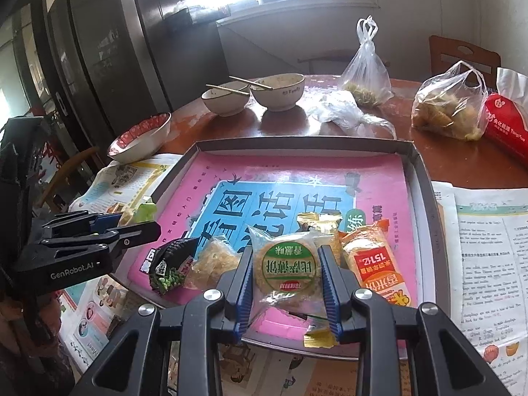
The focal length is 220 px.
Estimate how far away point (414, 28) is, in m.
0.791
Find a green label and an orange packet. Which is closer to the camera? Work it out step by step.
Green label: pixel (288, 264), depth ≈ 10.2 cm
Orange packet: pixel (369, 255), depth ≈ 15.3 cm
Depths: 10.2 < 15.3
Answer: green label
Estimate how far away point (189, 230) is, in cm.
23.2
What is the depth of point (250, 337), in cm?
14.4
